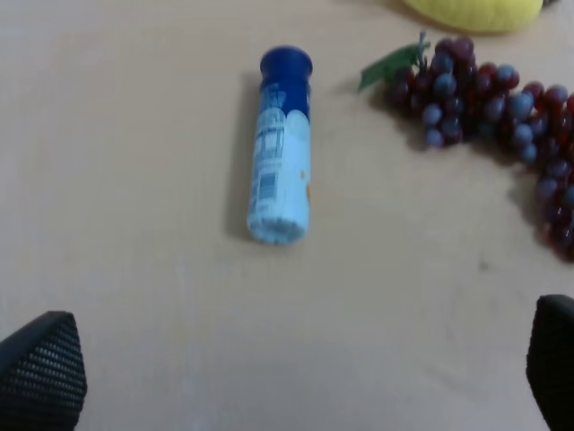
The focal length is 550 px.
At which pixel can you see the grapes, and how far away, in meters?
(498, 118), 0.459 meters

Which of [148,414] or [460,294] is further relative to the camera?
[460,294]

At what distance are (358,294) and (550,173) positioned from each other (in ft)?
0.61

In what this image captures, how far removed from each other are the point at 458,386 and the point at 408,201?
0.16m

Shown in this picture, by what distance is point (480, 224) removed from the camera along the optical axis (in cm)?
46.3

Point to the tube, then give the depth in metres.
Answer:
(281,180), 0.426 metres

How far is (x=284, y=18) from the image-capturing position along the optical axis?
0.57 m

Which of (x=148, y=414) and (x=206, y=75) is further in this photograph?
(x=206, y=75)

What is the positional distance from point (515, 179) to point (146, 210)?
1.055 feet

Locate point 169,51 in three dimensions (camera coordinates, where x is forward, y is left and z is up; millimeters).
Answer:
(550, 119, 165)

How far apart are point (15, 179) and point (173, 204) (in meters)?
0.14

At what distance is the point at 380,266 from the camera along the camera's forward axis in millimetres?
446

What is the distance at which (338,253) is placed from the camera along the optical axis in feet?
1.48

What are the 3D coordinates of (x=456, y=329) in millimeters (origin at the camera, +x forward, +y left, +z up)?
(422, -128, -87)

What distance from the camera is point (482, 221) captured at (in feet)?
1.52

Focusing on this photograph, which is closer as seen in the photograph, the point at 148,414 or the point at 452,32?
the point at 148,414

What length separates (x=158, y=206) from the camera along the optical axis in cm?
47.1

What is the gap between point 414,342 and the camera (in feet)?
1.37

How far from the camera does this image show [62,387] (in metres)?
0.11
